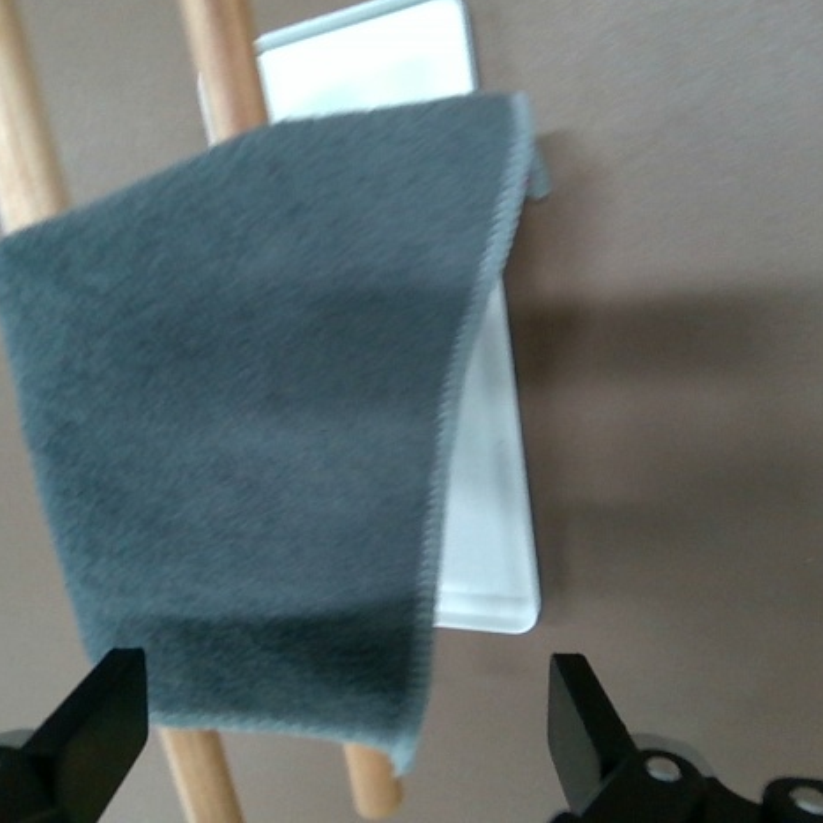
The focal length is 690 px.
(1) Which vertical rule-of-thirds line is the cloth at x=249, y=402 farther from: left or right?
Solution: right
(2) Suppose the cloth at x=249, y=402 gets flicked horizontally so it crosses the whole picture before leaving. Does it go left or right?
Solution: right
